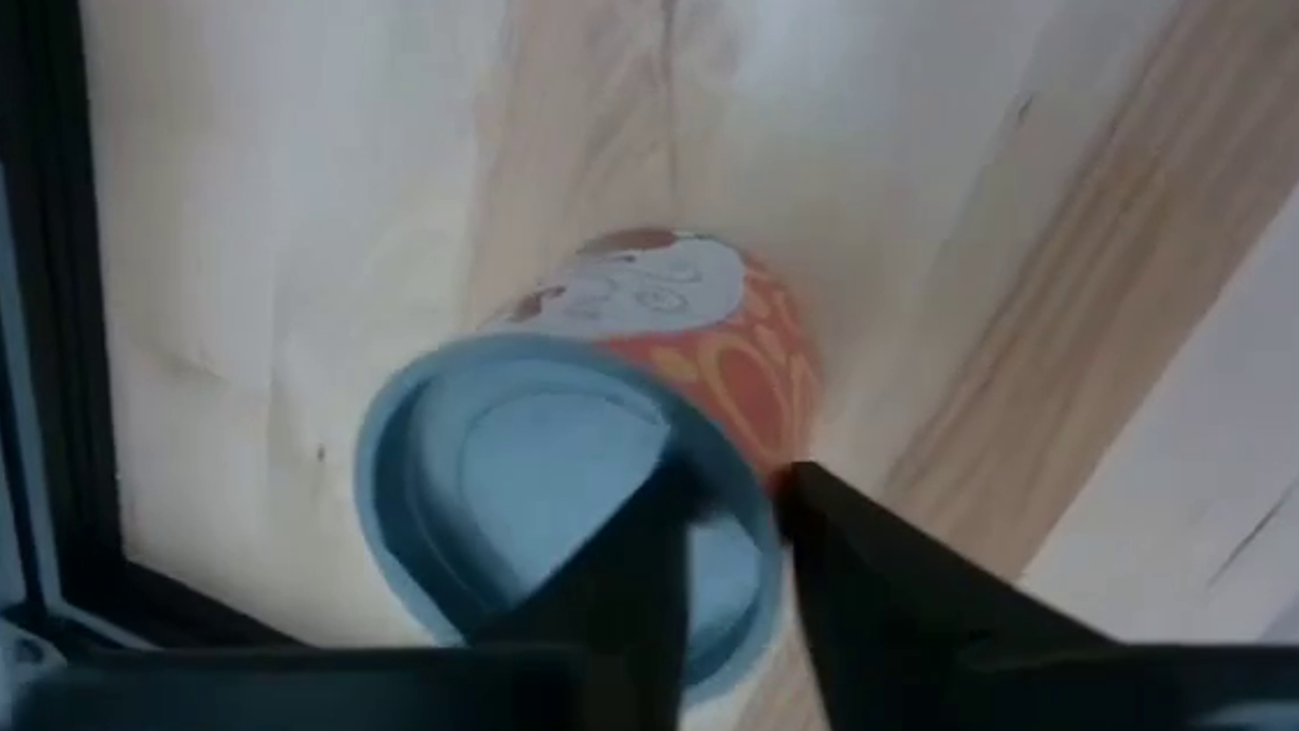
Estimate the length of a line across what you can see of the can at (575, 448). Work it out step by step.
Actual size ≈ 5.8 cm
Edge pixels: (370, 413), (773, 482)
Size in pixels = √((773 - 370)² + (482 - 413)²) = 409 px
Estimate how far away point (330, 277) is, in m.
0.172
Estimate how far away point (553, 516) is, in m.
0.112
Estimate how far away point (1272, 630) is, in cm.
14.4
